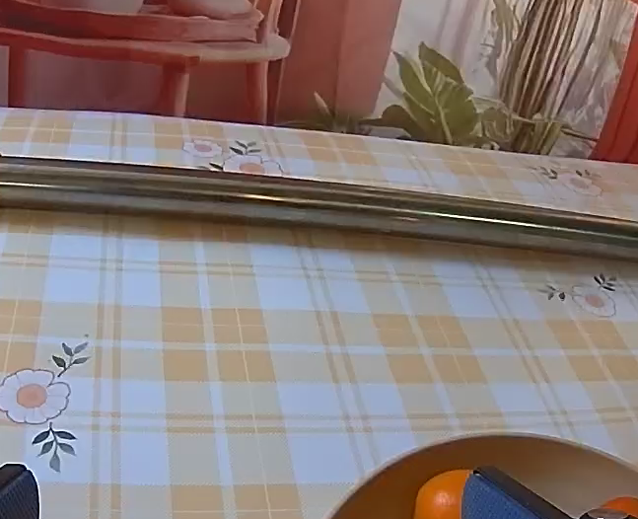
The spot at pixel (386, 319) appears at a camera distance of 37.5 cm.
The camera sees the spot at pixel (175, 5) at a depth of 74.9 cm.
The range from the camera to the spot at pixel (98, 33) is 75.6 cm.
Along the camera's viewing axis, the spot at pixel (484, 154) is 58.0 cm out.
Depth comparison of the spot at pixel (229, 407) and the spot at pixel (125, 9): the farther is the spot at pixel (125, 9).
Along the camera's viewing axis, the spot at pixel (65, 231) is 37.9 cm out.
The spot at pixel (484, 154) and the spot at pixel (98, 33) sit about 44.1 cm from each other.
